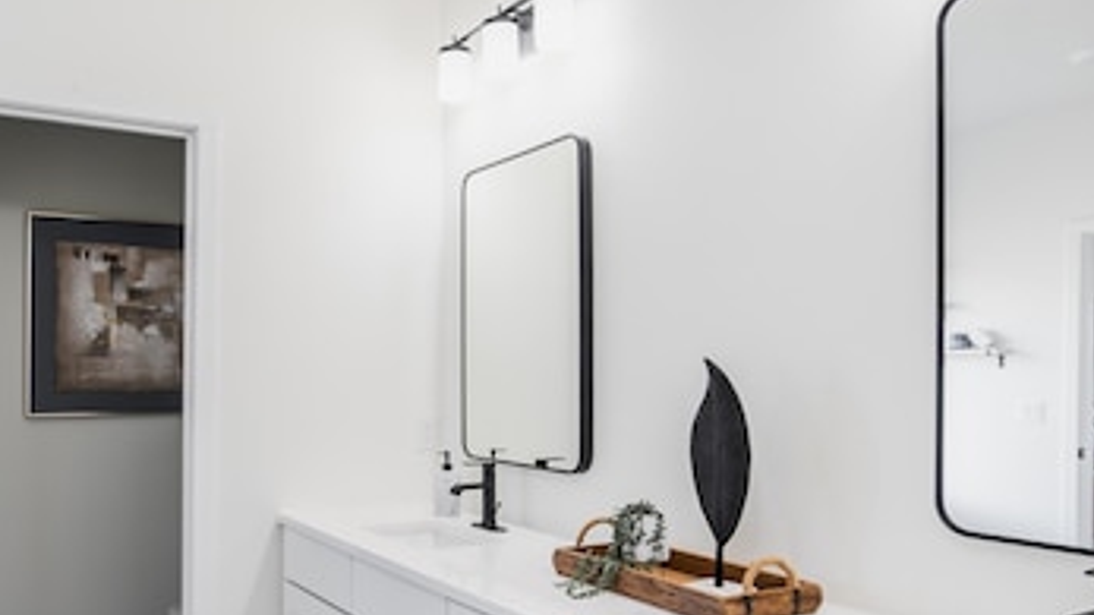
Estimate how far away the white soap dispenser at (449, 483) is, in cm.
292.0
